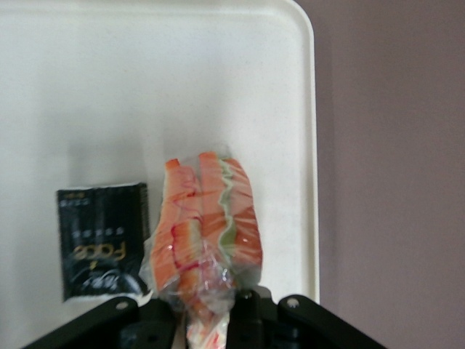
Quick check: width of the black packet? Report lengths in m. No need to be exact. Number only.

0.05

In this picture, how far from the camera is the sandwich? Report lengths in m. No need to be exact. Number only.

0.12

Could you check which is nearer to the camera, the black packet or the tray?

black packet

